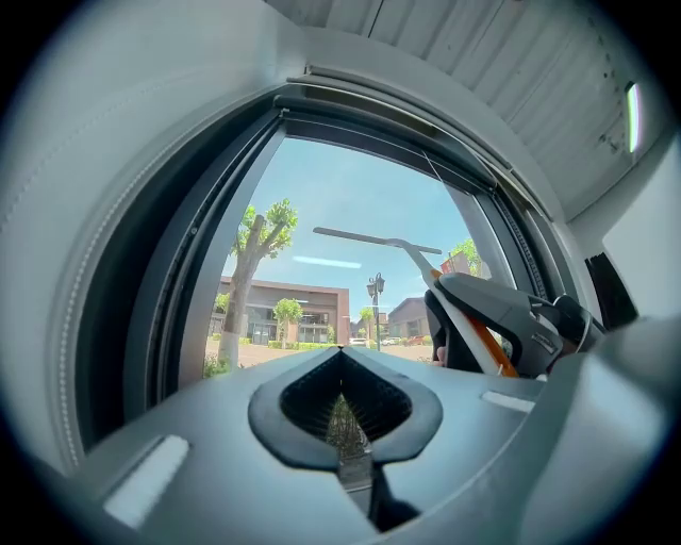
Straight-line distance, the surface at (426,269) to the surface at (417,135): 45cm.
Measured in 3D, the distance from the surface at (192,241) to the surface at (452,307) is 24cm.
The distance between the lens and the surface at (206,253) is 14cm.
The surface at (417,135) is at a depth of 35cm.
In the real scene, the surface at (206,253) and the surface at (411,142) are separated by 52cm, point to point.
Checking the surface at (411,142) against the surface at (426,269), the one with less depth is the surface at (426,269).
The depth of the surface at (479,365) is 8cm.
